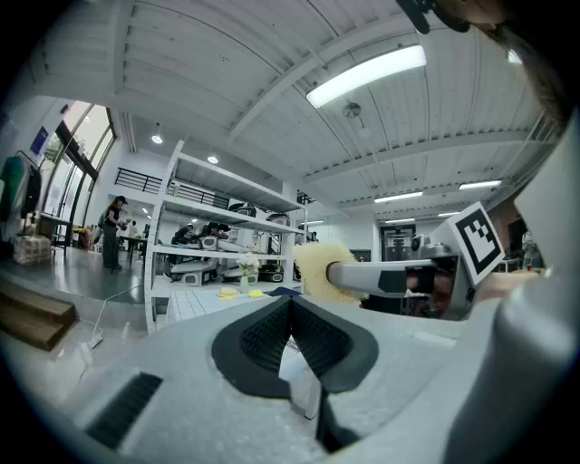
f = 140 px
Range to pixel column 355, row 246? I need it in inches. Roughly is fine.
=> 189
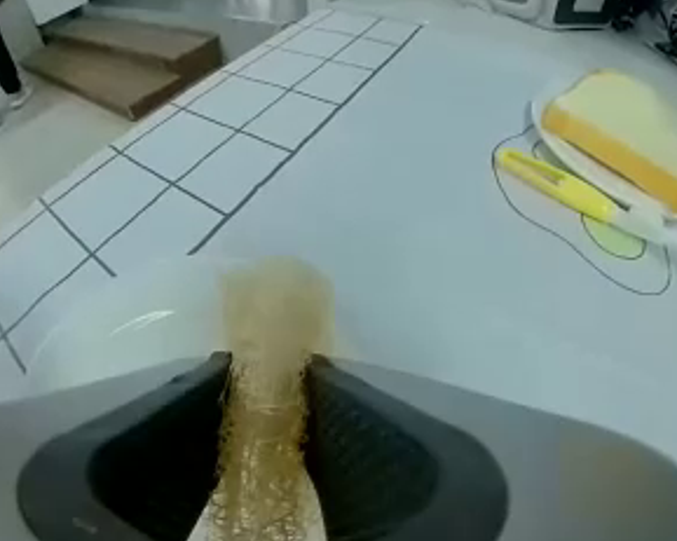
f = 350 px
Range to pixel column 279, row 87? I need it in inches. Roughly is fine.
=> 11
